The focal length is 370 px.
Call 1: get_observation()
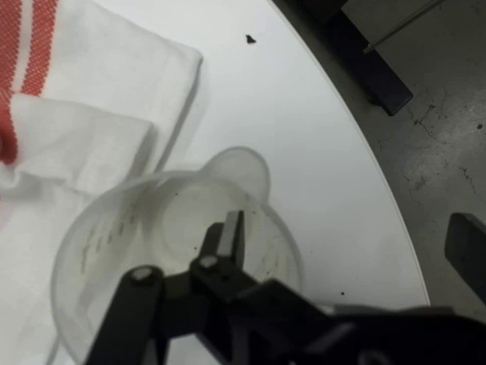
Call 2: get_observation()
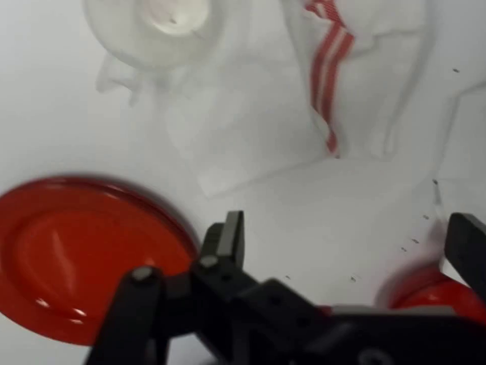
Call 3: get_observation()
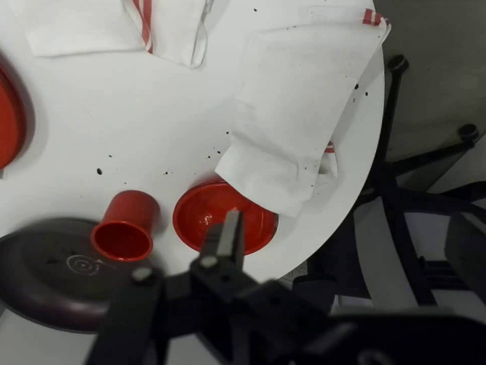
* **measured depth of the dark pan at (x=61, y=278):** 73 cm.
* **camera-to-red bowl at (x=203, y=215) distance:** 62 cm.
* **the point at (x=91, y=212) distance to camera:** 65 cm.
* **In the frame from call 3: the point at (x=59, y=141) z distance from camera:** 56 cm.
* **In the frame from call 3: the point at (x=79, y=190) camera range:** 62 cm.
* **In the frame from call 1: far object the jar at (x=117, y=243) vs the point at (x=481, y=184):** The point at (x=481, y=184).
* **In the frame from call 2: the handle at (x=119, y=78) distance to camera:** 35 cm.
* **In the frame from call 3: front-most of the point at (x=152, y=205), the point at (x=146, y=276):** The point at (x=146, y=276).
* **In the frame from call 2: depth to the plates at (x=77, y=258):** 45 cm.
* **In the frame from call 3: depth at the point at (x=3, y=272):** 67 cm.
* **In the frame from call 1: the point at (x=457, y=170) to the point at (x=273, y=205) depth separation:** 74 cm.
